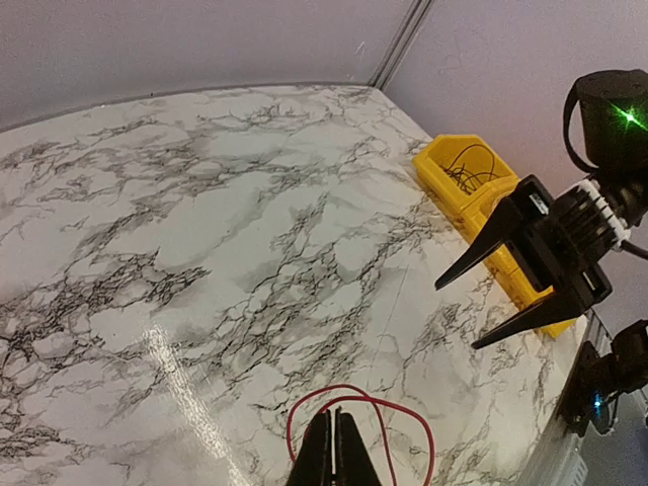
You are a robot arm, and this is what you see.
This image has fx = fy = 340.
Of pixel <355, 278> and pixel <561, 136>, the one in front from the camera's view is pixel <355, 278>.
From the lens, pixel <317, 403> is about 0.281 meters away.
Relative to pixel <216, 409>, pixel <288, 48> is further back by 0.312 meters.
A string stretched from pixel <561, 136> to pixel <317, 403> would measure 0.630 meters.
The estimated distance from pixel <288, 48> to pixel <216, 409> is 0.593 meters.
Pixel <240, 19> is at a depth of 0.452 meters.
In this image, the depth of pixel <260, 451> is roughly 0.239 meters.
